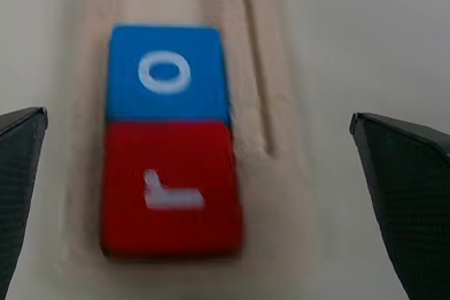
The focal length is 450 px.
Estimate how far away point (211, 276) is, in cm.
10.1
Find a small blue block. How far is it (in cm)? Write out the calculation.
Position in the image: (164, 69)
Edges: (107, 72), (223, 75)
Size in the image = sqrt((223 - 107)**2 + (75 - 72)**2) = 116 px
True size ~ 3.0 cm
Depth = focal length * true size / size in the image = 450 * 3.0 / 116 = 11.6 cm
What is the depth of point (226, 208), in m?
0.099
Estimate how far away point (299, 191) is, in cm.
11.3
